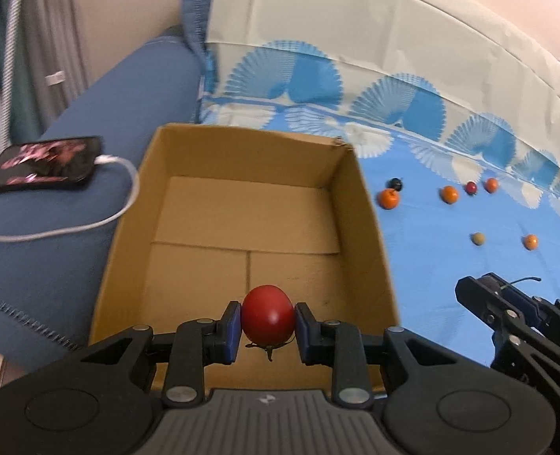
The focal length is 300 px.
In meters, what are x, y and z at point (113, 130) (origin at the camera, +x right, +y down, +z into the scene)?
(-0.220, -0.132, 0.331)

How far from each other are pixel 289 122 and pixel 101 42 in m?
0.70

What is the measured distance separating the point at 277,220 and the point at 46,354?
0.35 m

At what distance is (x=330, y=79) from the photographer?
61.1 cm

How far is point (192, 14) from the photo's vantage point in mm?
504

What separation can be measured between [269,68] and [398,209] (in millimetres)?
414

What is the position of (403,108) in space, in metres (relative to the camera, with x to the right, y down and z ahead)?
(0.310, -0.300, 0.648)

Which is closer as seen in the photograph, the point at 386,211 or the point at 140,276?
the point at 140,276

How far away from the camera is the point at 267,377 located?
30.5cm

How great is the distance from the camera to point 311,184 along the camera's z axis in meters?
0.49

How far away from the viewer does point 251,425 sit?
0.05 meters

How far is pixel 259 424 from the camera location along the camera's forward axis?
0.05 m

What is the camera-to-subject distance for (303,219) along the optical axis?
1.473 ft

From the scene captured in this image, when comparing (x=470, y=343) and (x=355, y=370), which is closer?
(x=355, y=370)

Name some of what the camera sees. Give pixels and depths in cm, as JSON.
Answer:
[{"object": "red tomato", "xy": [268, 318], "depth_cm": 13.1}, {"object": "open cardboard box", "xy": [234, 219], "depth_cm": 42.9}, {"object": "blue patterned sheet", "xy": [435, 259], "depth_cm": 47.8}, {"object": "phone", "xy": [49, 166], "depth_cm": 24.7}]

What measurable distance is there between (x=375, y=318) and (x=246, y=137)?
0.977 ft

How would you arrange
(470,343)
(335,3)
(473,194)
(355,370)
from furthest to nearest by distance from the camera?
(473,194) → (335,3) → (470,343) → (355,370)

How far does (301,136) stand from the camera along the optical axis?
16.39 inches
